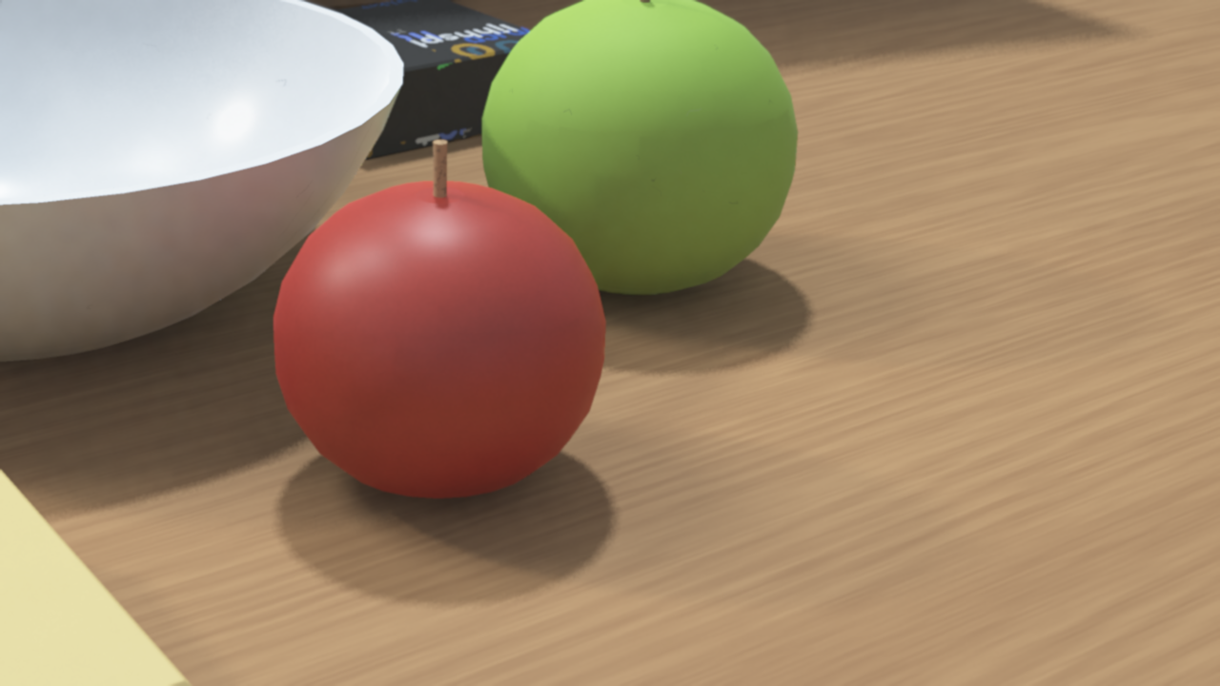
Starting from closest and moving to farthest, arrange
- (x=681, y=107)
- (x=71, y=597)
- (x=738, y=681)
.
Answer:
1. (x=71, y=597)
2. (x=738, y=681)
3. (x=681, y=107)

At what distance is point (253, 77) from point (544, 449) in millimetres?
185

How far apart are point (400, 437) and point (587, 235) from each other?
10.5cm

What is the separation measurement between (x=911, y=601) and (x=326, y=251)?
0.121 m

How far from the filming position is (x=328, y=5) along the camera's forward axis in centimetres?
70.0

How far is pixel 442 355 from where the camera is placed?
347 mm

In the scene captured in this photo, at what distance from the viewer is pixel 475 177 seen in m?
0.547

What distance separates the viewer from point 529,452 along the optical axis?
1.187ft

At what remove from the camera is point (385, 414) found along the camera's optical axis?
1.149 ft

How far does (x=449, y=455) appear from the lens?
0.355 m

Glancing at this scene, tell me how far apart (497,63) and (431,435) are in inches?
9.55

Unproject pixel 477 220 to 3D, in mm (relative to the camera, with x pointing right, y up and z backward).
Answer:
(-24, 22, -358)

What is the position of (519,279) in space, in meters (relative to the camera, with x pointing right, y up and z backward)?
(-0.016, 0.011, -0.353)

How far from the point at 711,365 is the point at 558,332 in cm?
8.9

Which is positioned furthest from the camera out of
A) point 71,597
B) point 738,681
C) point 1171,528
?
point 1171,528

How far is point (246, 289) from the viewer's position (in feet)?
1.543

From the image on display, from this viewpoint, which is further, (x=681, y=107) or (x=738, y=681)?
(x=681, y=107)

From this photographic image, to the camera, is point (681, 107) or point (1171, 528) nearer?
point (1171, 528)

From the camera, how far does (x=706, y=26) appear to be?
1.474 ft

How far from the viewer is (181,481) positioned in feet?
1.255

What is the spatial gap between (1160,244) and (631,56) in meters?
0.163

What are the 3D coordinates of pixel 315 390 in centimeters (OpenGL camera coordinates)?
(-5.2, -0.8, -35.6)

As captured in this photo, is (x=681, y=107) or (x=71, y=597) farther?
(x=681, y=107)
